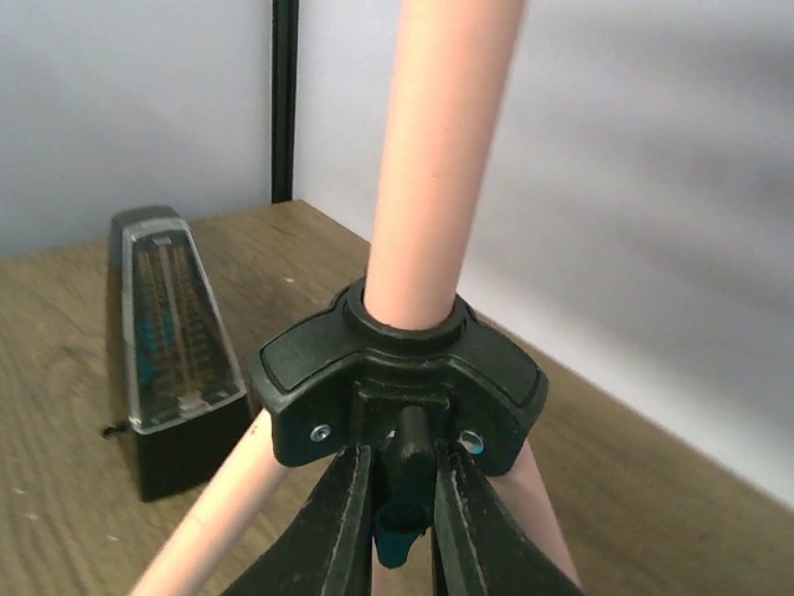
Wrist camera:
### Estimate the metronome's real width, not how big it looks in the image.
about 8.6 centimeters

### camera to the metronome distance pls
about 34.0 centimeters

